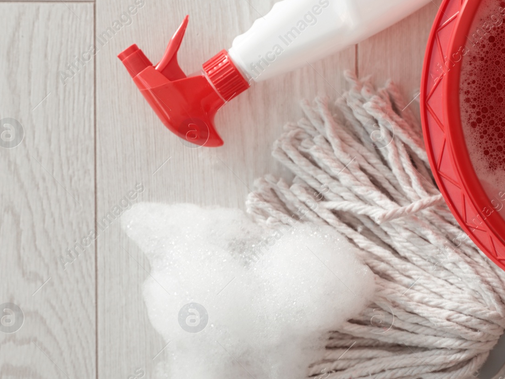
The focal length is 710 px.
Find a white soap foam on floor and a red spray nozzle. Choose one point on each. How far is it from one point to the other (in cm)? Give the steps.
White soap foam on floor: at (241, 300), depth ≈ 54.7 cm
Red spray nozzle: at (185, 91), depth ≈ 53.5 cm
Difference in the image plane ≈ 16.5 cm
Depth difference = 54.7 − 53.5 = 1.2 cm
Distance = √(difference in the image plane² + depth difference²) = √(16.5² + 1.2²) = 16.5 cm
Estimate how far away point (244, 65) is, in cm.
53.6
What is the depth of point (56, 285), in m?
0.576
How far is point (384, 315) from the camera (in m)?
0.541
